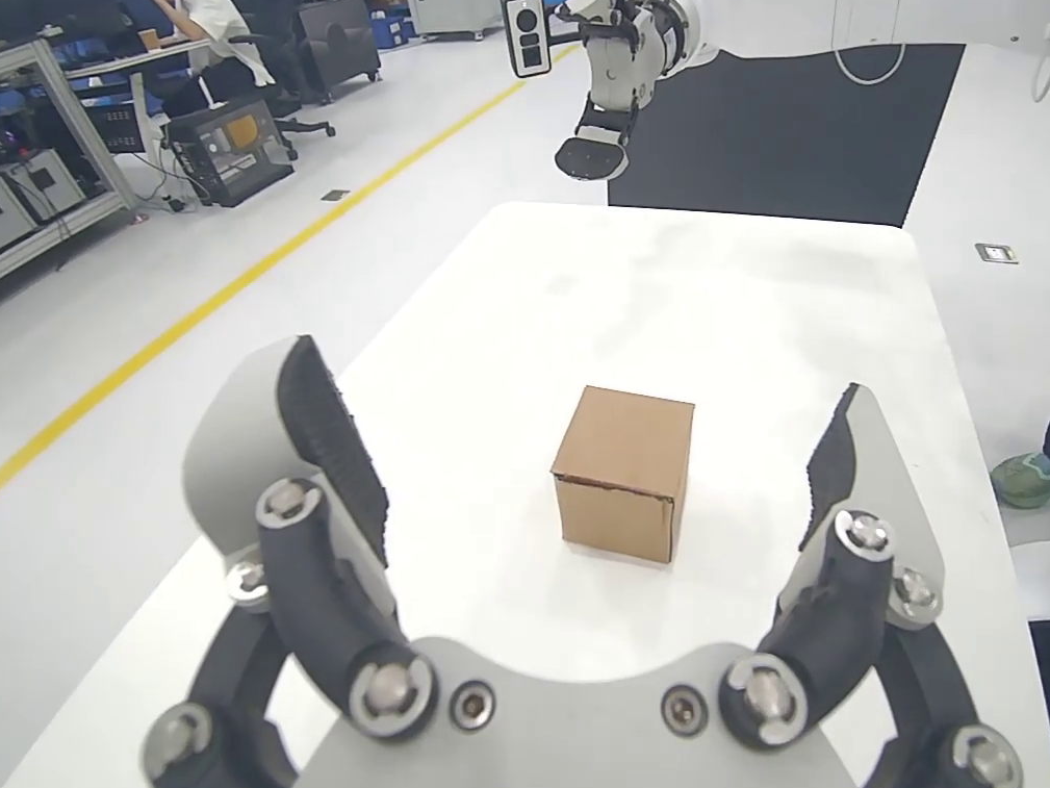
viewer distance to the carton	314 mm
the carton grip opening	84 mm
